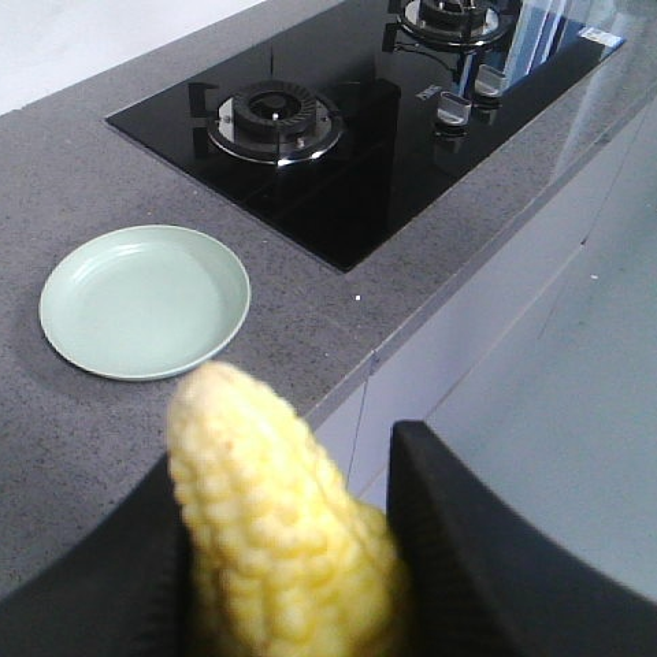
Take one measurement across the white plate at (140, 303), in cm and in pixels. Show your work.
Actual size ~ 19.5 cm
Opposite edges: (40, 303), (248, 303)
Apparent size = 248 - 40 = 208 px
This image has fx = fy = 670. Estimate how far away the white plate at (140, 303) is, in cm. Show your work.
Distance from the camera = focal length * actual size / apparent size = 670 * 19.5 / 208 = 62.8 cm
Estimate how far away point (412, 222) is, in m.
0.779
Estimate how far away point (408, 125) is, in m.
0.909
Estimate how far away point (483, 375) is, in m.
1.242
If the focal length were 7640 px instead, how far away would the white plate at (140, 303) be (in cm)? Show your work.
Distance from the camera = focal length * actual size / apparent size = 7640 * 19.5 / 208 = 716.2 cm
